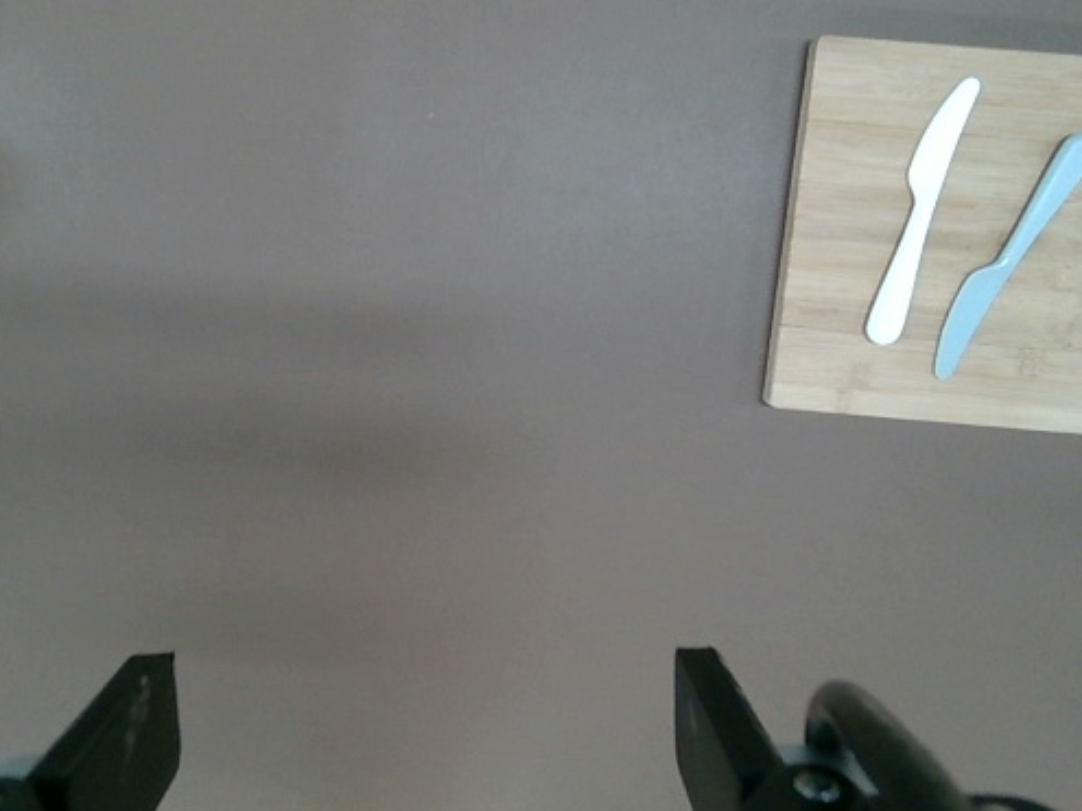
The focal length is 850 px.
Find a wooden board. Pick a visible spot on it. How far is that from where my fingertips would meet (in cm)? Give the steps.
Where the fingertips would meet: pixel (425, 663), depth ≈ 16.4 cm
Wooden board: pixel (1061, 357), depth ≈ 55.1 cm
Ahead = object depth - fingertip depth = 55.1 - 16.4 = 38.7 cm
Right of the fingertips ≈ 39.2 cm
Down from the fingertips ≈ -5.8 cm
Distance = sqrt(ahead^2 + right^2 + down^2) = sqrt(38.7^2 + 39.2^2 + (-5.8)^2) = 55.4 cm
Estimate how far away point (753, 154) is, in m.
0.550
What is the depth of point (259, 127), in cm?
55.6
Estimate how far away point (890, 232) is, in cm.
54.3
